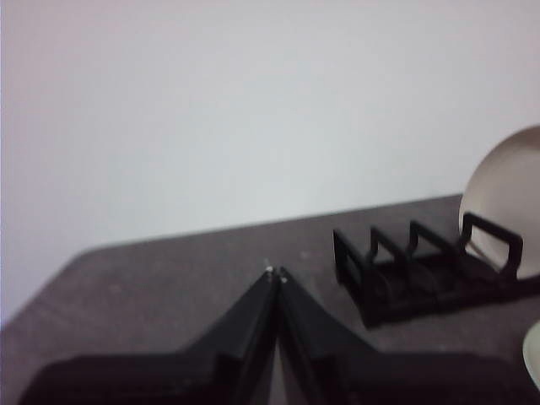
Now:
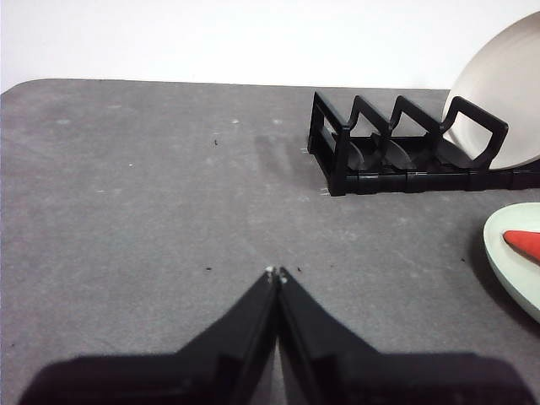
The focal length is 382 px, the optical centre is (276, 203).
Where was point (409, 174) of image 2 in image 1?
[439, 297]
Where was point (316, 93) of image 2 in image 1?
[335, 231]
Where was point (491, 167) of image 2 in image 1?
[519, 277]
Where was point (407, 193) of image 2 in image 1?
[441, 316]
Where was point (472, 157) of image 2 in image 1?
[498, 269]
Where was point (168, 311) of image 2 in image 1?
out of view
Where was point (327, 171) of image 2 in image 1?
[358, 304]
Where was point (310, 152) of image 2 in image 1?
[339, 283]
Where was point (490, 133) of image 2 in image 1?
[508, 245]
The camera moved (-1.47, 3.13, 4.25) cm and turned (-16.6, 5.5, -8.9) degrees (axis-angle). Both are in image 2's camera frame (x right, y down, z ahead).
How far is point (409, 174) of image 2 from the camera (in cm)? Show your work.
Same point in image 1: (439, 297)
Lens distortion: small
Corrected for the turn = (439, 297) rotated by (16.6, -5.5, 8.9) degrees = (385, 203)
Shift in y = 203 - 174 = 29 px
Pixels from centre = 203 - 203 = 0 px
Depth = (focal length * move down - pixels from centre * move ahead) / shift = (382 * 3.13 - 0 * 4.25) / 29 = (1195.66 - 0) / 29 = 1195.66 / 29 = 41.2 cm
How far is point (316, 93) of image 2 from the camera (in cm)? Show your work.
Same point in image 1: (335, 231)
Lens distortion: small
Corrected for the turn = (335, 231) rotated by (16.6, -5.5, 8.9) degrees = (302, 126)
Shift in y = 126 - 93 = 33 px
Pixels from centre = 126 - 203 = -77 px
Depth = (focal length * move down - pixels from centre * move ahead) / shift = (382 * 3.13 - (-77) * 4.25) / 33 = (1195.66 - (-327.25)) / 33 = 1522.91 / 33 = 46.1 cm
